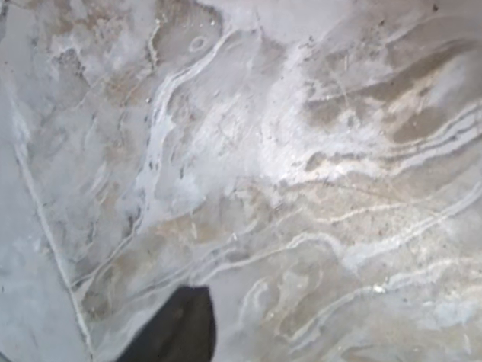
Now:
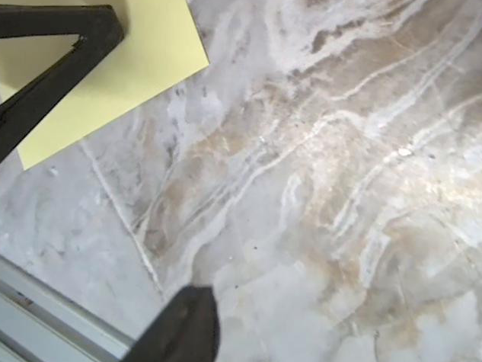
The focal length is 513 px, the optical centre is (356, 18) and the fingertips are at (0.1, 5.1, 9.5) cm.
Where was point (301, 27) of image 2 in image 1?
[298, 142]
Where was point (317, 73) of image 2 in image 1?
[306, 191]
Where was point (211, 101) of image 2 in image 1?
[187, 185]
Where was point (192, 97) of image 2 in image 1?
[166, 174]
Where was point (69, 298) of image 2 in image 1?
out of view
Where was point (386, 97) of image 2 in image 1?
[370, 234]
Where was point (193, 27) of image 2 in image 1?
[183, 107]
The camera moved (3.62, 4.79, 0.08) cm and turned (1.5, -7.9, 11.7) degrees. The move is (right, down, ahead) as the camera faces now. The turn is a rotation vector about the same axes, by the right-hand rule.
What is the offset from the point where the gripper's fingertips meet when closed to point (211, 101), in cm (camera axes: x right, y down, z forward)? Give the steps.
Same point in image 1: (187, 185)
Lens distortion: small
Corrected for the turn = (187, 185) rotated by (-1.5, 7.9, -11.7) degrees = (298, 218)
Parallax in y = 218 − 101 = 117 px
Pixels from centre = 218 − 18 = 200 px
Depth = (focal length × move down − pixels from centre × move ahead) / parallax = (513 × 4.79 − 200 × 0.08) / 117 = (2457.27 − 16) / 117 = 2441.27 / 117 = 20.9 cm
Right of the camera ≈ -5.9 cm
Down from the camera ≈ 3.2 cm
Offset = (right, down, depth) − fingertips = (-5.9, 3.2, 20.9) − (0.1, 5.1, 9.5) = (-6.0, -1.9, 11.4) cm
Between the fingers? no
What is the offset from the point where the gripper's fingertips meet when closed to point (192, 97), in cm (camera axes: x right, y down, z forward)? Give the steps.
Same point in image 1: (166, 174)
Lens distortion: small
Corrected for the turn = (166, 174) rotated by (-1.5, 7.9, -11.7) degrees = (277, 210)
Parallax in y = 210 − 97 = 113 px
Pixels from centre = 210 − 18 = 192 px
Depth = (focal length × move down − pixels from centre × move ahead) / parallax = (513 × 4.79 − 192 × 0.08) / 113 = (2457.27 − 15.36) / 113 = 2441.91 / 113 = 21.6 cm
Right of the camera ≈ -6.9 cm
Down from the camera ≈ 3.1 cm
Offset = (right, down, depth) − fingertips = (-6.9, 3.1, 21.6) − (0.1, 5.1, 9.5) = (-7.0, -2.0, 12.1) cm
Between the fingers? no
